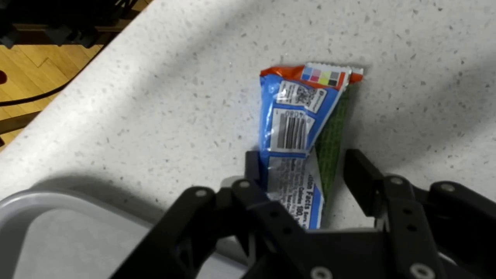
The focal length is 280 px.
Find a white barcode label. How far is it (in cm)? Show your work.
Location: (291, 121)
Edge pixels: (290, 152), (294, 109)
Span in pixels = sqrt((294 - 290)^2 + (152 - 109)^2) = 43 px
True span ≈ 2.3 cm
Depth = focal length * true span / span in pixels = 280 * 2.3 / 43 = 15.0 cm
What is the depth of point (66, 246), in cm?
19.3
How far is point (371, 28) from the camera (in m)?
0.15
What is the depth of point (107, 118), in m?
0.17
